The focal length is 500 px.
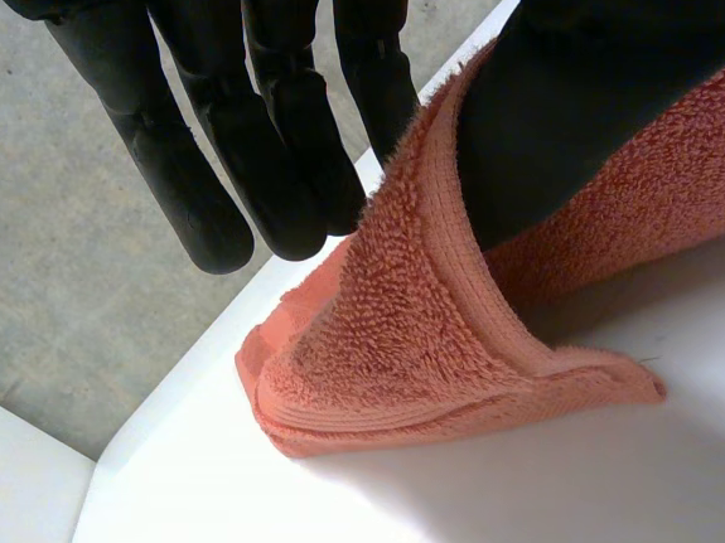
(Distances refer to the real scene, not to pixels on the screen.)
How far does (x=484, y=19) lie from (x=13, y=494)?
2.783 ft

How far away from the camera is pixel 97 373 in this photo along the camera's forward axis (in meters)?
0.640

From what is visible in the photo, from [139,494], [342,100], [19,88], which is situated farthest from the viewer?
[342,100]

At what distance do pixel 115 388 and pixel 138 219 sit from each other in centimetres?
22.8

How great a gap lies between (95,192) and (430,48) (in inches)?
19.77

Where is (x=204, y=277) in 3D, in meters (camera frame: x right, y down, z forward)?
(-0.213, 0.008, 0.665)

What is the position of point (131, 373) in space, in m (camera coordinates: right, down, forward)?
(-0.309, 0.137, 0.654)

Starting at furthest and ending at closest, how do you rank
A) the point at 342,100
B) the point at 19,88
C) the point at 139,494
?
the point at 342,100
the point at 19,88
the point at 139,494

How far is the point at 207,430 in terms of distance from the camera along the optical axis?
421 mm

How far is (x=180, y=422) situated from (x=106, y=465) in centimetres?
18.2

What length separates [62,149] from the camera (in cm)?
58.3

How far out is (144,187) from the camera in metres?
0.622

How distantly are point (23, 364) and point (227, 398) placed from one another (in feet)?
1.155

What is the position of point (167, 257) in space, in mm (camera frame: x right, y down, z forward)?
(-257, -18, 645)

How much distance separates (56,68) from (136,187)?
6.30 inches

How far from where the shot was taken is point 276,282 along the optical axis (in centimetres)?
57.2

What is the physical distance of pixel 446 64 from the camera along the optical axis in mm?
715

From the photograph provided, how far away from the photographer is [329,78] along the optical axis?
67.9 centimetres

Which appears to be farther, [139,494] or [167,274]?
[167,274]

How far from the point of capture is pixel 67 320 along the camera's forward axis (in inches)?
24.30

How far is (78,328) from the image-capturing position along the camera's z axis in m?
0.623

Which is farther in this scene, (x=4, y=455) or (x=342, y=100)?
(x=342, y=100)
